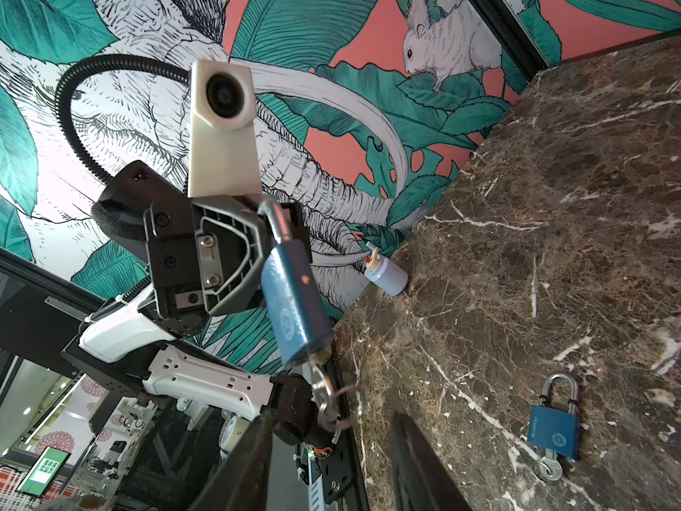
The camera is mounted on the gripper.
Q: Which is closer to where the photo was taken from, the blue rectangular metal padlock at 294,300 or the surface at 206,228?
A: Going with the blue rectangular metal padlock at 294,300.
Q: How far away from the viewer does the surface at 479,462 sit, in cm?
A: About 31.4 cm.
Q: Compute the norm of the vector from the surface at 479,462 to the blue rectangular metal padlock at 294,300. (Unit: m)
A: I'd say 0.340 m.
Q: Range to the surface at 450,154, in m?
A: Close to 0.708 m.
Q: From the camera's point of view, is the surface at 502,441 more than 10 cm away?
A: yes
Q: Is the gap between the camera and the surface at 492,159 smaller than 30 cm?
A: no
